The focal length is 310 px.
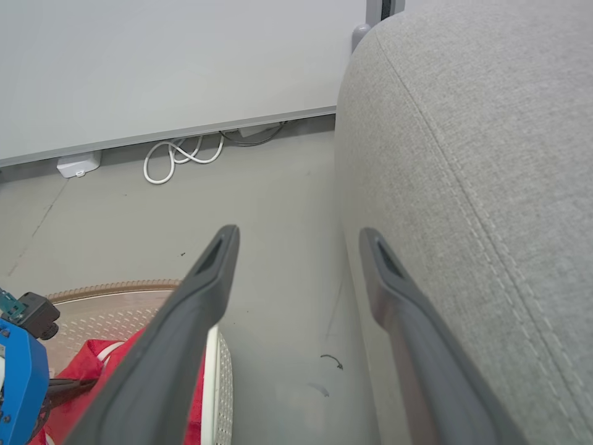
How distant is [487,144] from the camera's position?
0.518 feet

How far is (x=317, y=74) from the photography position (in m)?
0.627

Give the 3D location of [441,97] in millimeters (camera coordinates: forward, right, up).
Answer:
(195, 96, 83)

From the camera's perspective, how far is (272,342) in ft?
1.458

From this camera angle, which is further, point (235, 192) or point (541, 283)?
point (235, 192)

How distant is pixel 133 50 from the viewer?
1.820ft

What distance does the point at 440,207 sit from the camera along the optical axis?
0.525 ft

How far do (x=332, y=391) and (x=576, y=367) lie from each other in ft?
1.142

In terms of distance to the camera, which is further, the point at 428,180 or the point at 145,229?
the point at 145,229

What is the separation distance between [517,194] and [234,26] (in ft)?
1.889

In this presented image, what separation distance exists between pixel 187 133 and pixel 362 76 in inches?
20.88

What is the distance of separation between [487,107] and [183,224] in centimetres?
56.4

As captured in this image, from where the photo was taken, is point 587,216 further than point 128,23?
No

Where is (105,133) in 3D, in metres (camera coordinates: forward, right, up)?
(0.683, -0.436, 0.204)

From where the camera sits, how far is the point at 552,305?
109 millimetres

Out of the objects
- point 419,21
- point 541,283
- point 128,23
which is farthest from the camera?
point 128,23

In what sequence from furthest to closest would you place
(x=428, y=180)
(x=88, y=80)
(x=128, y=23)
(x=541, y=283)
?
1. (x=88, y=80)
2. (x=128, y=23)
3. (x=428, y=180)
4. (x=541, y=283)

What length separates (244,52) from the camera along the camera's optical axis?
0.578 metres

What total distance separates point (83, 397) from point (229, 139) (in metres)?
0.603

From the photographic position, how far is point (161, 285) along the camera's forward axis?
344 mm

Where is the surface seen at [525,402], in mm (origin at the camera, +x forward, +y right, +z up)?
(104, 83, -65)

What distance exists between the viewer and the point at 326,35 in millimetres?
570

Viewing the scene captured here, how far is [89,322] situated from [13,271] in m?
0.365
